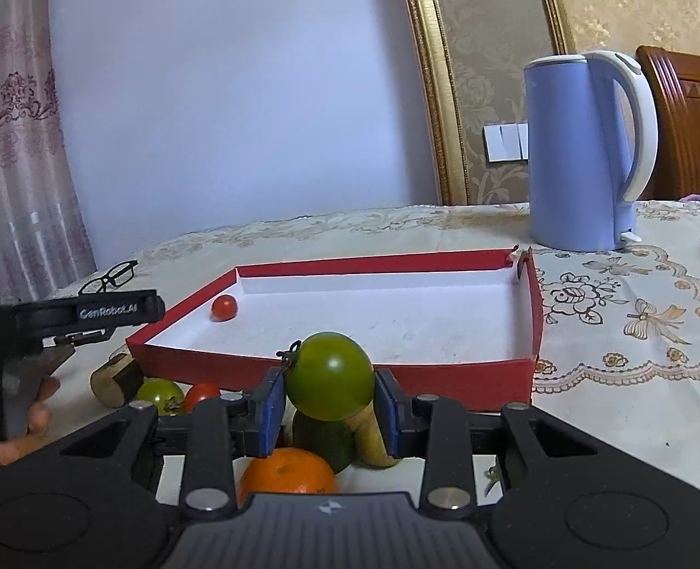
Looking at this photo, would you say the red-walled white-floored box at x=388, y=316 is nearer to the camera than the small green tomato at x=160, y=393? no
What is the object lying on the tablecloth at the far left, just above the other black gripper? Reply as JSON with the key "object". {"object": "glasses"}
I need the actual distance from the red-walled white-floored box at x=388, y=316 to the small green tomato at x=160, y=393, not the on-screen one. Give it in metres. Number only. 0.199
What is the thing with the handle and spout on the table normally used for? It is normally used for boiling water.
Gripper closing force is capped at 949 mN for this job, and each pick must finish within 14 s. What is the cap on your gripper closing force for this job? 949 mN
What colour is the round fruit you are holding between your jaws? Green
